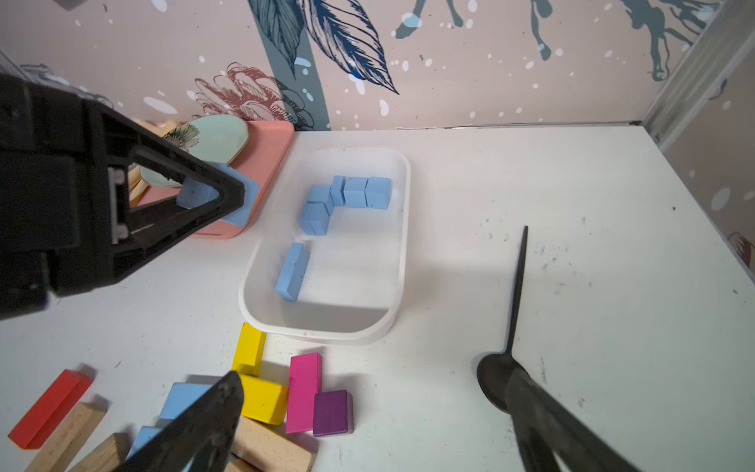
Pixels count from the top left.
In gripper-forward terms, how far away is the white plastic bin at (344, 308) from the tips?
173 mm
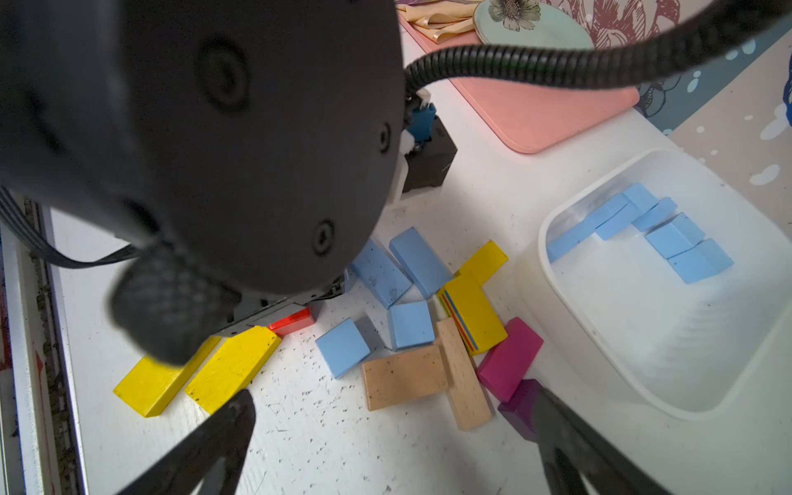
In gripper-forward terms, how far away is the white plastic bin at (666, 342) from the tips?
137 mm
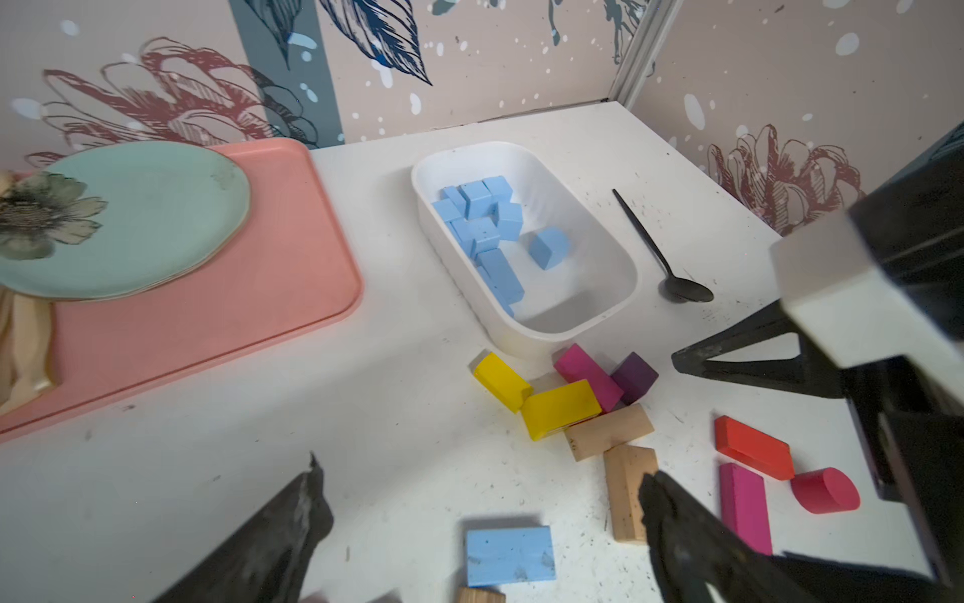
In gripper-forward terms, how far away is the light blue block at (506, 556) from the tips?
66 mm
